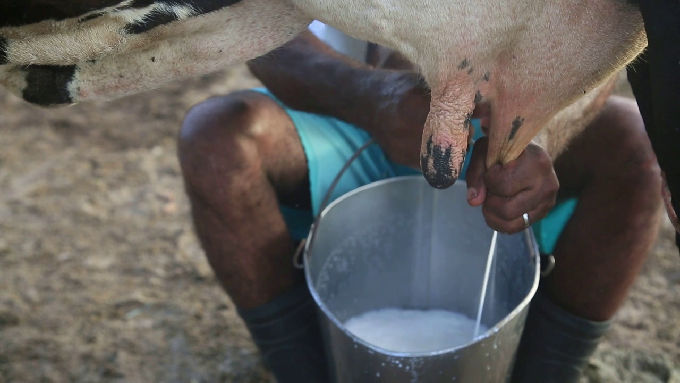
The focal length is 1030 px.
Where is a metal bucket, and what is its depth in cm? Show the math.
Pixel: (420, 276)
Edges: (308, 239), (524, 319)
Apparent size = √((524 − 308)² + (319 − 239)²) = 230 px
Physical size ≈ 30.8 cm
Depth = focal length × physical size ÷ apparent size = 1030 × 30.8 ÷ 230 = 137.9 cm
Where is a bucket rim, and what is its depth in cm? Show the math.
Pixel: (427, 353)
Edges: (303, 259), (529, 302)
Apparent size = √((529 − 303)² + (302 − 259)²) = 230 px
Physical size ≈ 25.9 cm
Depth = focal length × physical size ÷ apparent size = 1030 × 25.9 ÷ 230 = 116.0 cm
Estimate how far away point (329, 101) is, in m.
1.360
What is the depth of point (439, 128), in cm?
103.2
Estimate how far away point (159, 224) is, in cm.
180.7
